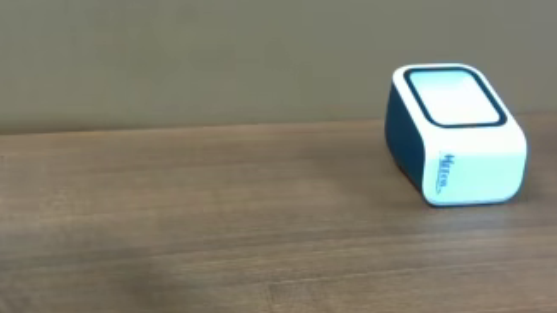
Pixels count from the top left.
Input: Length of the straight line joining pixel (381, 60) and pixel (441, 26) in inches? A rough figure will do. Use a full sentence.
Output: The real-world distance between pixel (381, 60) and pixel (441, 26) is approximately 3 in.
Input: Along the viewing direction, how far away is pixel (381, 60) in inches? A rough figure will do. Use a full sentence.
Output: The distance from the camera to pixel (381, 60) is 25 in.
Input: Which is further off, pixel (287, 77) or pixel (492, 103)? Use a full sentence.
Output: In this photo, of pixel (287, 77) and pixel (492, 103), the more distant one is pixel (287, 77).
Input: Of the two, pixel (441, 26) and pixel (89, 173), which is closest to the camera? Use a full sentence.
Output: Of pixel (441, 26) and pixel (89, 173), nearest the camera position is pixel (89, 173).
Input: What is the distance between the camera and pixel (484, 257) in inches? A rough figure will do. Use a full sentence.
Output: Seen from the camera, pixel (484, 257) lies at a depth of 17 in.
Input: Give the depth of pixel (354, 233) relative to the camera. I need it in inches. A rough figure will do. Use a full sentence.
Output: The camera sees pixel (354, 233) at a depth of 18 in.
